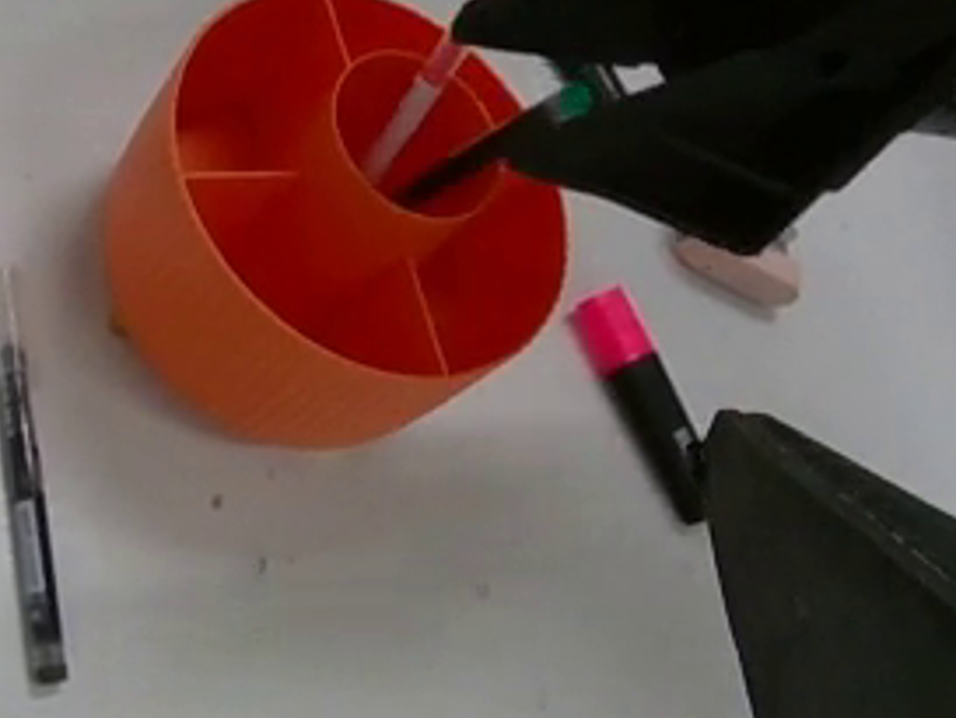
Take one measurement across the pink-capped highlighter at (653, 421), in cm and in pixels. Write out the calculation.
True size ≈ 10.5 cm
Edges: (592, 294), (702, 521)
Size in the image = √((702 - 592)² + (521 - 294)²) = 252 px
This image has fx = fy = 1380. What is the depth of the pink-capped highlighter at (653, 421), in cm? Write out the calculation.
Distance = focal length × true size / size in the image = 1380 × 10.5 / 252 = 57.5 cm
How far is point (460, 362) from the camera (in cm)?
46.4
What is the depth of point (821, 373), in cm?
65.6
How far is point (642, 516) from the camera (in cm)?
56.5
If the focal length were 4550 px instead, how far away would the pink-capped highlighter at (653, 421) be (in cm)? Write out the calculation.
Distance = focal length × true size / size in the image = 4550 × 10.5 / 252 = 189.6 cm
